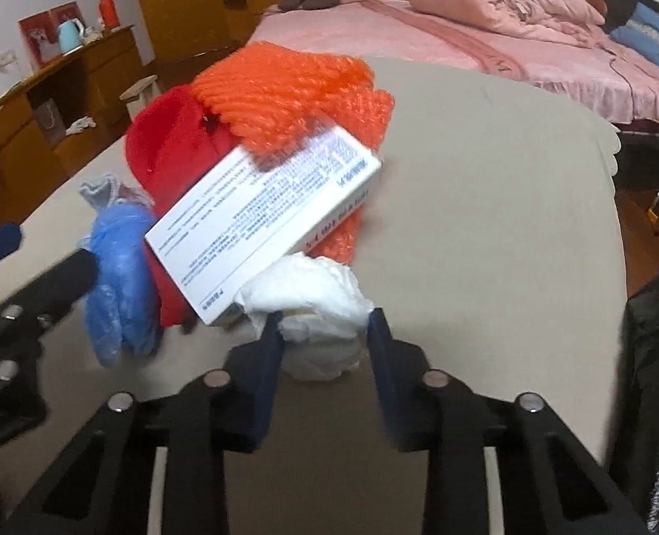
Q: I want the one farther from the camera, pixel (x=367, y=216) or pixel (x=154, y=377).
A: Pixel (x=367, y=216)
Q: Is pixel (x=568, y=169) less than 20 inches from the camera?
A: Yes
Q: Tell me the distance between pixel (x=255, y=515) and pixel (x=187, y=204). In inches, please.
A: 5.4 inches
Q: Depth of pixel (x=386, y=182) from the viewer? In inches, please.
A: 8.7 inches
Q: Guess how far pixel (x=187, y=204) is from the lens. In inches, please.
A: 5.2 inches
